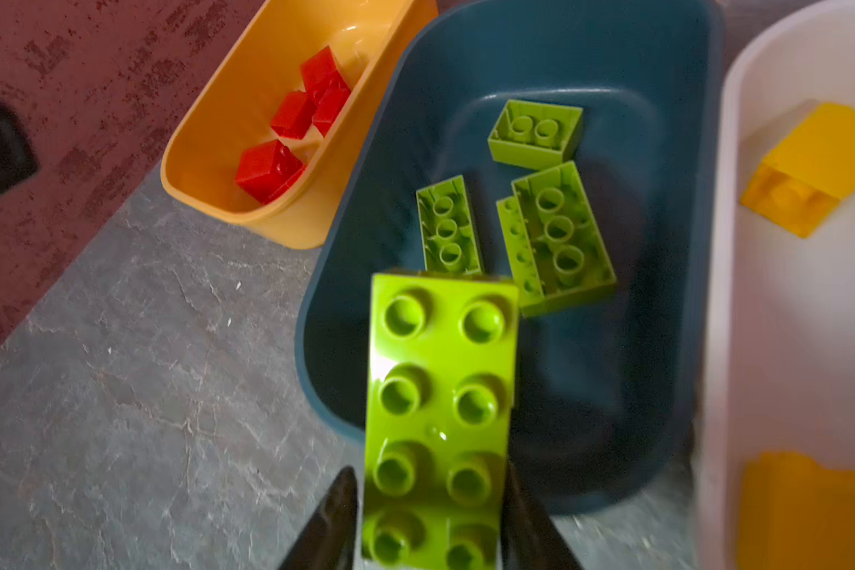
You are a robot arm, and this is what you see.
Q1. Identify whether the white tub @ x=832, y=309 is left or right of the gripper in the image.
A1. right

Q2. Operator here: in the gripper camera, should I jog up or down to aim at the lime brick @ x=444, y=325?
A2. up

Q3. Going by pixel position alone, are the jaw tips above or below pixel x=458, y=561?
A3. above

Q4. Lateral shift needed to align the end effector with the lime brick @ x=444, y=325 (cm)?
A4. 0.6 centimetres right

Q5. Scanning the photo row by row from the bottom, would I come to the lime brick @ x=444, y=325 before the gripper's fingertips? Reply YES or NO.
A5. NO

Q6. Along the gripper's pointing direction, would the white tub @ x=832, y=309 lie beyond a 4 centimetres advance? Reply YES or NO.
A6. YES

